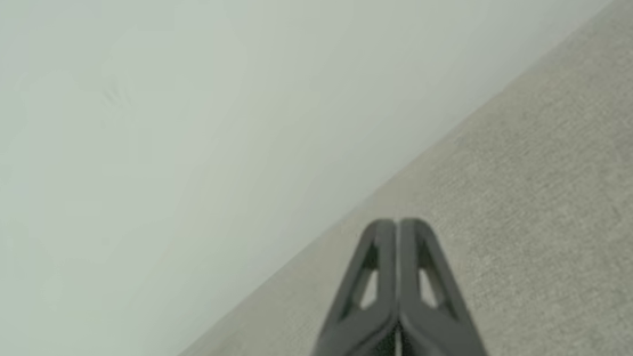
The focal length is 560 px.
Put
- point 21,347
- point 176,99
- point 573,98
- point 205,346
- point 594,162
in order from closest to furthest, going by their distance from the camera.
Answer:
point 594,162 → point 573,98 → point 205,346 → point 176,99 → point 21,347

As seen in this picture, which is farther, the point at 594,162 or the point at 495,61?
the point at 495,61

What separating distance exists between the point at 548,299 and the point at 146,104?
58.9 centimetres

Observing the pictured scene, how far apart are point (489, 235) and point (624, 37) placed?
16.2cm

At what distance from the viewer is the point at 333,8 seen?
0.62 m

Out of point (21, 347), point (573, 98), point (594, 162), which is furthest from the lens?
point (21, 347)

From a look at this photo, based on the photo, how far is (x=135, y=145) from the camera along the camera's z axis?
0.75 metres

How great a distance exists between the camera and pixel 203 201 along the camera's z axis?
78.0 centimetres

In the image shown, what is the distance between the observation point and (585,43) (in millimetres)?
381

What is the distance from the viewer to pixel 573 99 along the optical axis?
0.33 metres

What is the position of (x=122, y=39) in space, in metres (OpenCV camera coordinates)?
(-0.219, -0.158, 0.682)

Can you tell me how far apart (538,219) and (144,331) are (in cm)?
79.9

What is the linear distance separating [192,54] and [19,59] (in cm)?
21.4

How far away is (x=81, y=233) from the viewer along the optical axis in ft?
2.79

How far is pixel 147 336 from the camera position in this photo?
3.089 feet

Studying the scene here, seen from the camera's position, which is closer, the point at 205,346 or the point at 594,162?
the point at 594,162

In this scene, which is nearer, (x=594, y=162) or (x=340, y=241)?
(x=594, y=162)

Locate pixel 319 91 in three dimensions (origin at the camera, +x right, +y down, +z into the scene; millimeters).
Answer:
(5, -102, 669)

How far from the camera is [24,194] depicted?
82.7 centimetres

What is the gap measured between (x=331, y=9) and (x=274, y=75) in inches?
4.10

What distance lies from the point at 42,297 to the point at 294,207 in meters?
0.46

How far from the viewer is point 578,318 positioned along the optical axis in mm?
218

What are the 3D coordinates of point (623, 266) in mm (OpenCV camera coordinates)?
(127, 36, 218)
